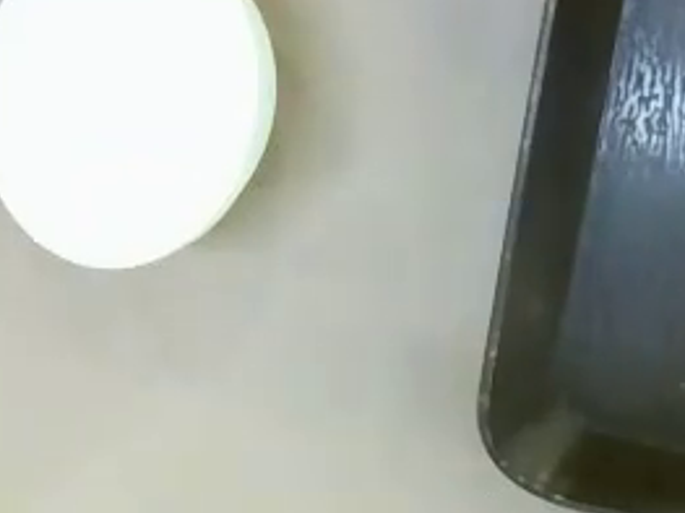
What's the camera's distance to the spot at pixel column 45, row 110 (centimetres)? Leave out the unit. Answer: 31
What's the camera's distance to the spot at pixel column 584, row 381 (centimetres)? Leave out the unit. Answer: 30
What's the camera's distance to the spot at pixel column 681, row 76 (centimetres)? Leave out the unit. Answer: 27
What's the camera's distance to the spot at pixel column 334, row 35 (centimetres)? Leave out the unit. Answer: 32
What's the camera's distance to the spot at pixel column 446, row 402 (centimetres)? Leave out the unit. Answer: 32
